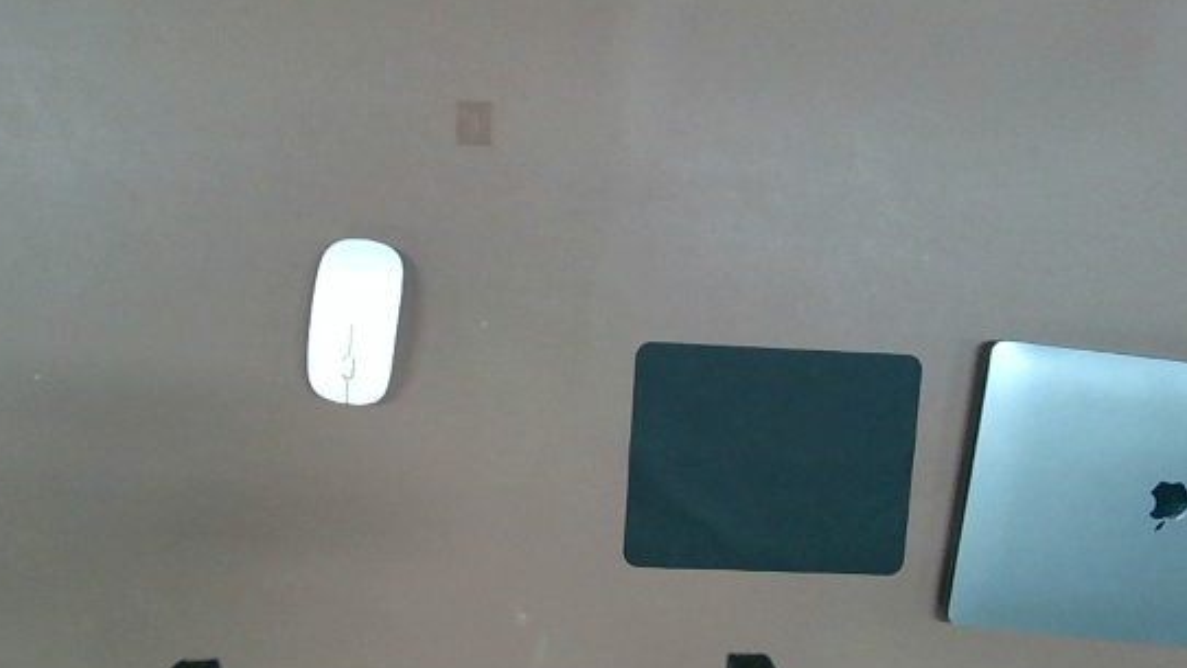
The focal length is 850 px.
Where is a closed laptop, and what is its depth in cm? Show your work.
Position in the image: (1098, 493)
Endpoints: (1082, 636), (1108, 354)
Span in the image = √((1108 − 1082)² + (636 − 354)²) = 283 px
True span ≈ 21.3 cm
Depth = focal length × true span ÷ span in the image = 850 × 21.3 ÷ 283 = 64.0 cm
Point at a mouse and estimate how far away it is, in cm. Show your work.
Position in the image: (355, 325)
Endpoints: (342, 405), (364, 240)
Span in the image = √((364 − 342)² + (405 − 240)²) = 166 px
True span ≈ 11.4 cm
Depth = focal length × true span ÷ span in the image = 850 × 11.4 ÷ 166 = 58.4 cm
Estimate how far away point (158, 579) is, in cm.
60.3
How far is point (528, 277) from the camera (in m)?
0.591
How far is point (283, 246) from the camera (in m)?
0.581
